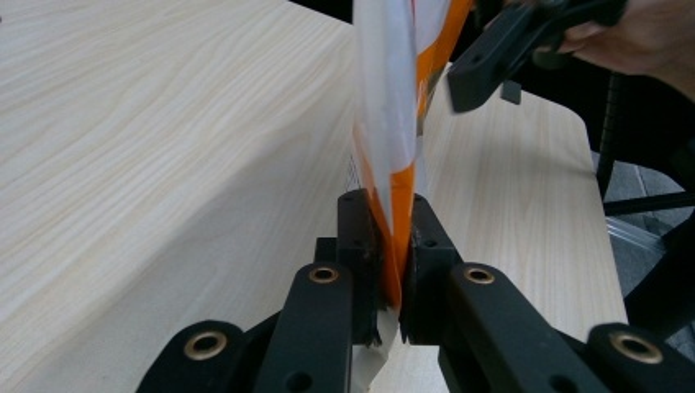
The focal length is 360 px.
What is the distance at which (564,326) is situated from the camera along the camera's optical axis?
7.95 inches

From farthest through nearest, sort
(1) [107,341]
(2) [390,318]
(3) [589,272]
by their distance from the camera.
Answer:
(3) [589,272]
(1) [107,341]
(2) [390,318]

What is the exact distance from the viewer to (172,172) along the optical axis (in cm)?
21.6

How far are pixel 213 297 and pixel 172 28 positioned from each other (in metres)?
0.272

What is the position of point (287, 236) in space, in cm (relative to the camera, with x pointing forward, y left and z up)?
(20.3, 3.4, -2.3)

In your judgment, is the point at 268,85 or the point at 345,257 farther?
the point at 268,85

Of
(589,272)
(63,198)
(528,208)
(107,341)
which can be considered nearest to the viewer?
(107,341)

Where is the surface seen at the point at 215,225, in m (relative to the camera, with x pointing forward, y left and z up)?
(0.198, 0.074, -0.016)

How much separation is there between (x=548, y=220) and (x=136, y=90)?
0.315m

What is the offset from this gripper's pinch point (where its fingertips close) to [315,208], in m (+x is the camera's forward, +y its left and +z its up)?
(0.108, 0.030, 0.000)

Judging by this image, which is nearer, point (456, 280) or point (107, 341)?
point (456, 280)

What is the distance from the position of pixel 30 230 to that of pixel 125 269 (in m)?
0.052

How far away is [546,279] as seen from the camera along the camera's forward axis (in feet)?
0.730

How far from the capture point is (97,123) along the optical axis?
22.9 cm

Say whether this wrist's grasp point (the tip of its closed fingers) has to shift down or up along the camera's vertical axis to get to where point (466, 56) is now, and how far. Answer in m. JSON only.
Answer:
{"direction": "up", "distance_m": 0.066}

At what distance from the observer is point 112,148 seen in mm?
218

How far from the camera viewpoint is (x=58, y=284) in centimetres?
16.1

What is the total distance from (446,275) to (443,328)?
13 mm

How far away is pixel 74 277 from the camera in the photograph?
0.537 ft

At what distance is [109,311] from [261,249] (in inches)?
2.89

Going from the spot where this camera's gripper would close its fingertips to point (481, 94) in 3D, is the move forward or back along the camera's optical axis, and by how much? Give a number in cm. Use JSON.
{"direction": "forward", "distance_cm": 3.4}

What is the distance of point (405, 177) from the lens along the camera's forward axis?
0.079 m

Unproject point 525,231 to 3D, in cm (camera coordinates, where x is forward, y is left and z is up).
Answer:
(24.6, -12.3, -2.4)

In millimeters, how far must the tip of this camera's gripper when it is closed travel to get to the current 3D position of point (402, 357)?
93

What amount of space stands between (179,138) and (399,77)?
0.204 metres

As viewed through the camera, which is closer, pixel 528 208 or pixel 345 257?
pixel 345 257

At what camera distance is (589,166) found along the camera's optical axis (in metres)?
0.319
